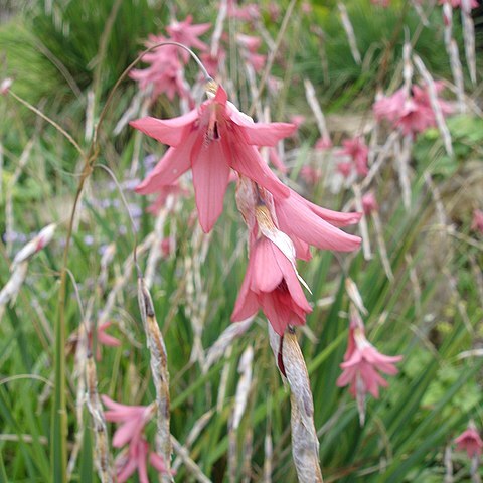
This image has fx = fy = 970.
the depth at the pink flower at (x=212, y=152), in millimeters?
281 mm.
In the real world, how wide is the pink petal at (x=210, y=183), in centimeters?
1.0 cm.
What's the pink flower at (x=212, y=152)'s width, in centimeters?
3.9 cm.
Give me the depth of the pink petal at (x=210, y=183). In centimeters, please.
27.9 cm.
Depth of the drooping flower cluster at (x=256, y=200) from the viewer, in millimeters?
263 mm.
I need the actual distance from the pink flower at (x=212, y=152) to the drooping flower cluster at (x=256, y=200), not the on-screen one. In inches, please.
1.0 in.
